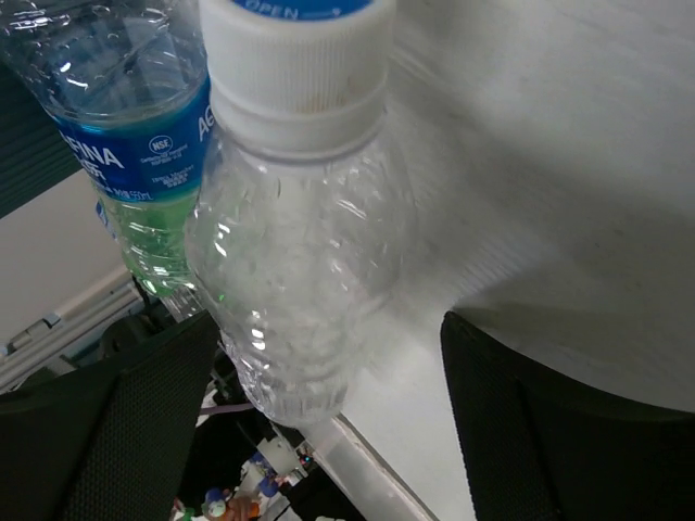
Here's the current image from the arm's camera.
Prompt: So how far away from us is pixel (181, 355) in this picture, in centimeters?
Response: 11.3

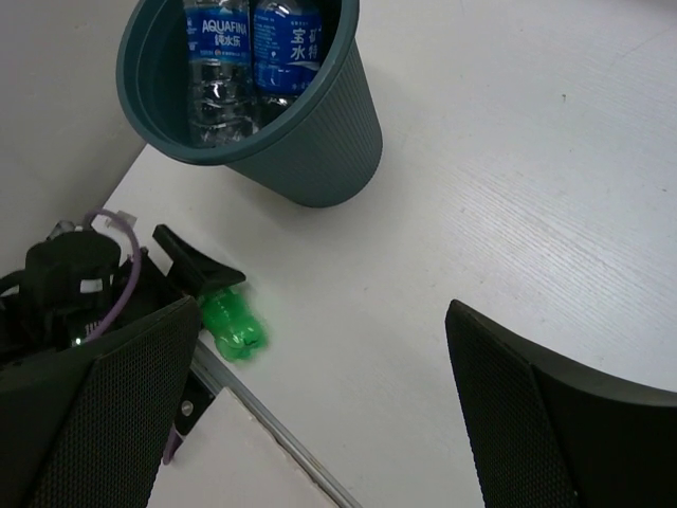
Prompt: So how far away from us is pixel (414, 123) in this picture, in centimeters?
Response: 54.2

